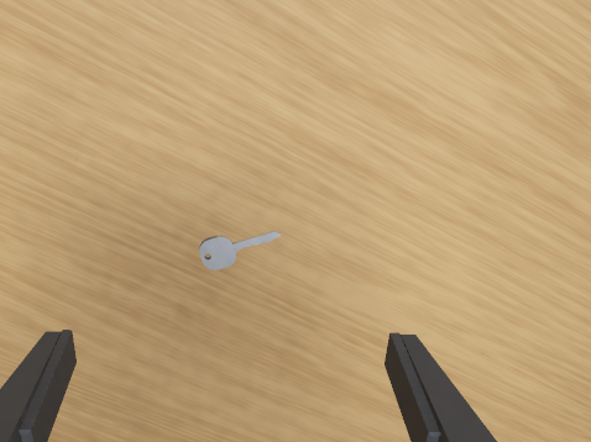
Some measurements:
Along the approach vector, what's the offset from the TCP to the key at (228, 250)? Round it. Around 18 centimetres.
Is the gripper going to be short of point (455, 88) even after moving 10 centimetres in the direction it points? Return a boolean. True
Gripper needs to face point (455, 88). What's the shift across and up/down? Round it. 12 centimetres to the right and 1 centimetre up.
